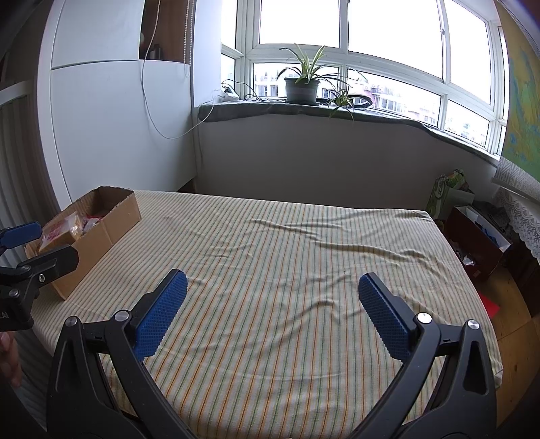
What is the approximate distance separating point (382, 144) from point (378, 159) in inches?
2.53

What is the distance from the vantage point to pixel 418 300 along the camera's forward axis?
0.22 metres

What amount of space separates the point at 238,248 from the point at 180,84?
28.03 inches

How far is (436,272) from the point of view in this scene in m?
0.26

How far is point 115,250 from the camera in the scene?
293 mm

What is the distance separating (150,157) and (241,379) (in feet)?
2.22

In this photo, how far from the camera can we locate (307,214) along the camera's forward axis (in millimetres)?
408

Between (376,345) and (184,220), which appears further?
(184,220)

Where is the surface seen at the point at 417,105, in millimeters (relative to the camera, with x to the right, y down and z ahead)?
(1145, -839, 1165)

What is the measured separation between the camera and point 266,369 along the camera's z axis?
163 mm

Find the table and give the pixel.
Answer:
(498, 363)

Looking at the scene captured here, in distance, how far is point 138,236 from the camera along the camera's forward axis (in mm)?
334

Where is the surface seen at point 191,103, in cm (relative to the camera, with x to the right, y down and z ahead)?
(-34.1, -47.1, 75.6)

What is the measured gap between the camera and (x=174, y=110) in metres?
0.66

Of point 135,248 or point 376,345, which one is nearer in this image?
point 376,345

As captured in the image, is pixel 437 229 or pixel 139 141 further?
pixel 139 141

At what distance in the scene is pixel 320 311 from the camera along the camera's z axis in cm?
22.4

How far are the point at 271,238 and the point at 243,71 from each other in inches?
56.22
